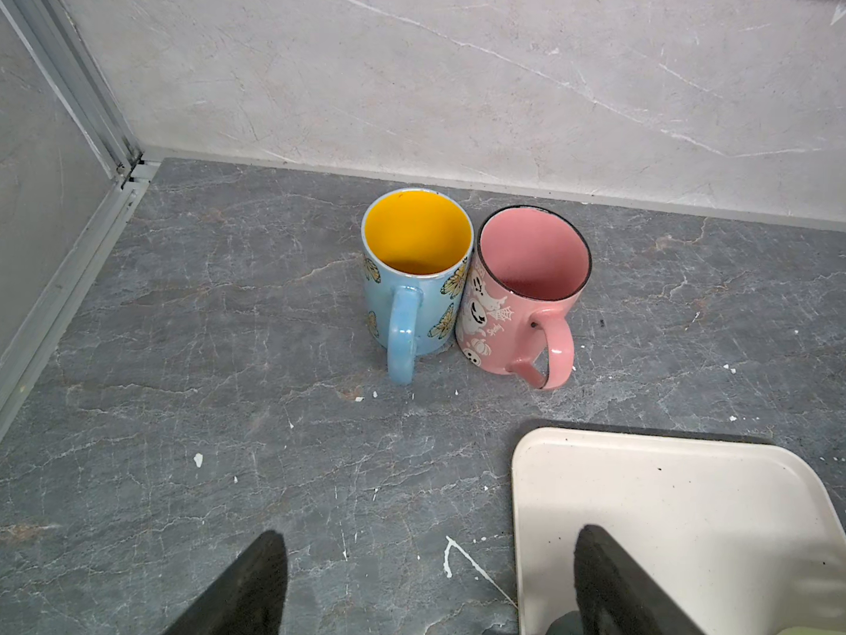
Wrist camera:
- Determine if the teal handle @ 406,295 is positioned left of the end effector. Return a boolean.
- true
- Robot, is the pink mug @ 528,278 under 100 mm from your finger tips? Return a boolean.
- false
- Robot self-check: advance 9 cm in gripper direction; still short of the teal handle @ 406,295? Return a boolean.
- true
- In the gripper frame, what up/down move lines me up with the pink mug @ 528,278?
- down by 31 mm
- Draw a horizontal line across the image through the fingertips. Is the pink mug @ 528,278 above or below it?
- above
